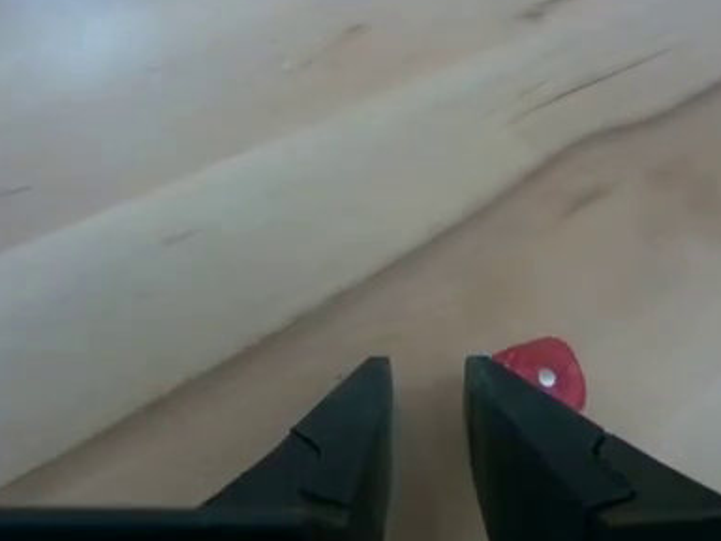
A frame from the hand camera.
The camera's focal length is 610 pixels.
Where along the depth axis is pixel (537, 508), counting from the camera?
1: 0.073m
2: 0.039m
1: 0.073m
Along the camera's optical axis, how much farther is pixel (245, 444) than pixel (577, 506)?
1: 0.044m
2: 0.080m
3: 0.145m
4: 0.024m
1: 0.044m
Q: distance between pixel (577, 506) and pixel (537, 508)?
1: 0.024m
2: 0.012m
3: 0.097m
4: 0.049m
2: 0.012m
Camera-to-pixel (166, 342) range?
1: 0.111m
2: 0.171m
1: 0.111m
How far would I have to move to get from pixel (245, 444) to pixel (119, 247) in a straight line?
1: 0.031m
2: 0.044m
2: 0.044m
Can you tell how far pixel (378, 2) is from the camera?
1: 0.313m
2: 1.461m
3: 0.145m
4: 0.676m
3: 0.145m
